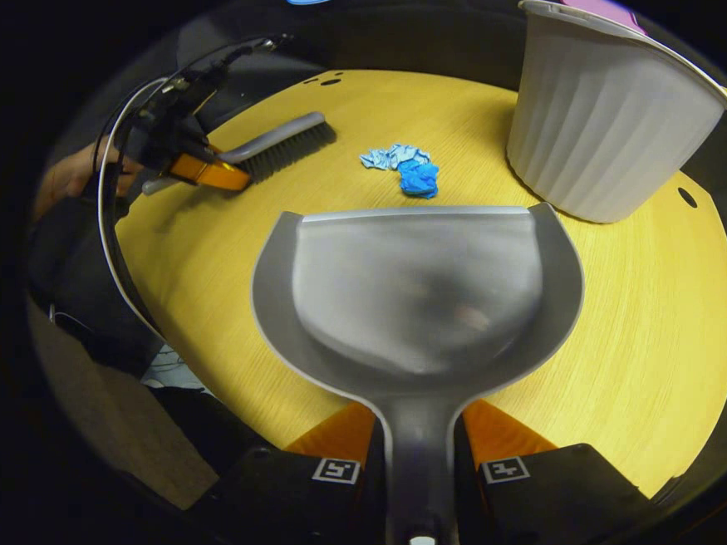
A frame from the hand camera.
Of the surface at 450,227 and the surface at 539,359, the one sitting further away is the surface at 450,227.
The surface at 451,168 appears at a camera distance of 27.1 cm.
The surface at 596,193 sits 16.6 cm from the camera.
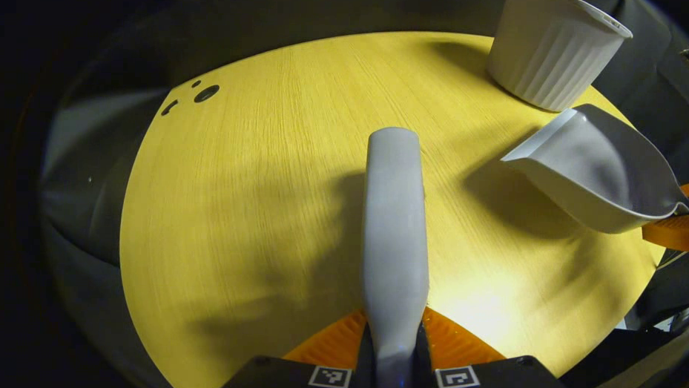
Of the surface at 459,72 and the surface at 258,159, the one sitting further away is the surface at 459,72.
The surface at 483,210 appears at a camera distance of 18.0 cm.
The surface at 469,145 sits 21.5 cm from the camera.
